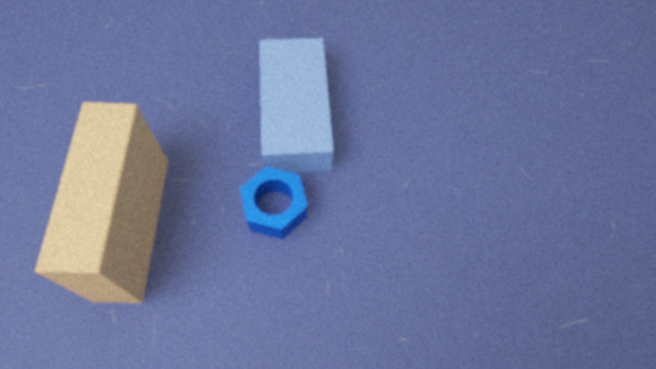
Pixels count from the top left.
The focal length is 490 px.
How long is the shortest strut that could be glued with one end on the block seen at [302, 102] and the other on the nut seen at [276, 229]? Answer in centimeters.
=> 0.5
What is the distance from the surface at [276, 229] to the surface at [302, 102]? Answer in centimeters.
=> 8.9
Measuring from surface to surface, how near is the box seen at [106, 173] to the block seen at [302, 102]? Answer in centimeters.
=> 6.6
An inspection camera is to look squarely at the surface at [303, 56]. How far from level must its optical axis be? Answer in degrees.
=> 90
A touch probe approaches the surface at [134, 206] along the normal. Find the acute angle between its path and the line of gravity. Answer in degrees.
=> 90
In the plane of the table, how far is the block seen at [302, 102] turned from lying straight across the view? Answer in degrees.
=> 86
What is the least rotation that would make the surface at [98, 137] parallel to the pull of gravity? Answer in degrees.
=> 90
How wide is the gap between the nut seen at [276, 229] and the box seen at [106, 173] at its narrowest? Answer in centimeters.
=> 5.4
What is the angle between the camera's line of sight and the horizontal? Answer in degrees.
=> 65
